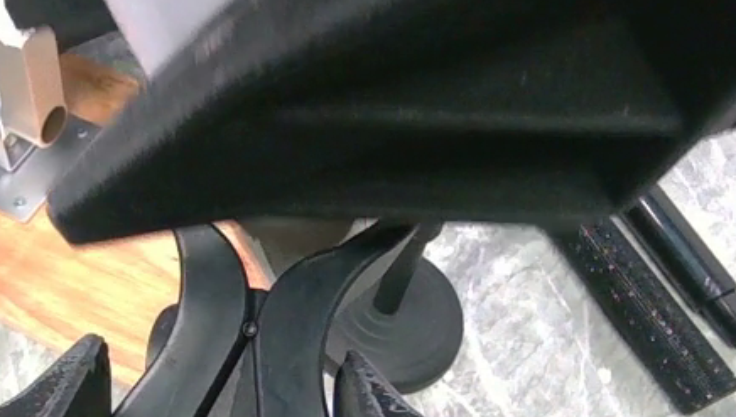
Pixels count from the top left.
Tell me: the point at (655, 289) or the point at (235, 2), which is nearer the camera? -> point at (235, 2)
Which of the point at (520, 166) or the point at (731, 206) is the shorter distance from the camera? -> point at (520, 166)
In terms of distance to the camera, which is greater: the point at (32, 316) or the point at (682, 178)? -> point at (682, 178)
